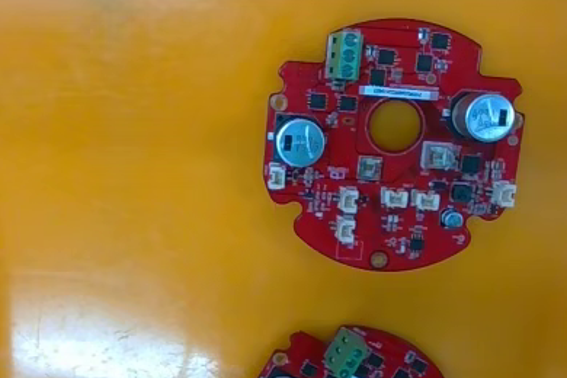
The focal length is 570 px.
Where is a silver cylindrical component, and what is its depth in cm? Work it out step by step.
Pixel: (479, 117)
Endpoints: (452, 117), (513, 117)
Apparent size = 513 - 452 = 61 px
Real size ≈ 1.9 cm
Depth = focal length · real size / apparent size = 570 · 1.9 / 61 = 17.8 cm
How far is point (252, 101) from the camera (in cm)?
21.1
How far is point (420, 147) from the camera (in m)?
0.205
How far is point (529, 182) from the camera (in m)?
0.216
